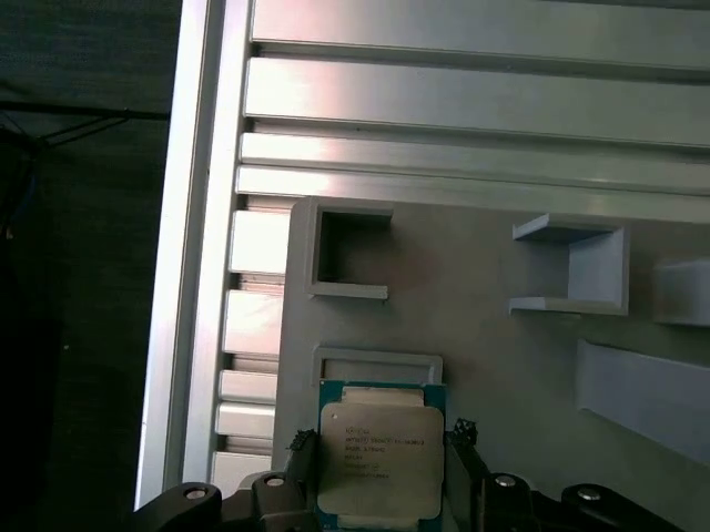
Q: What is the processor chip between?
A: Your two black gripper fingers
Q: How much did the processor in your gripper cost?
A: I can't tell its cost from the photo.
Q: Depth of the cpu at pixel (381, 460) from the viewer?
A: 15.0 cm
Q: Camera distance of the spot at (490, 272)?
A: 21.0 cm
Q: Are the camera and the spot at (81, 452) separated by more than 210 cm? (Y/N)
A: N
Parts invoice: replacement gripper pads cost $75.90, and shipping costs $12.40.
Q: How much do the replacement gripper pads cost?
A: $75.90
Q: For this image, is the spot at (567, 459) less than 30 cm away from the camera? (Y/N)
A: Y
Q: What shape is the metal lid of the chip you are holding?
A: It is roughly rectangular, with rounded corners.
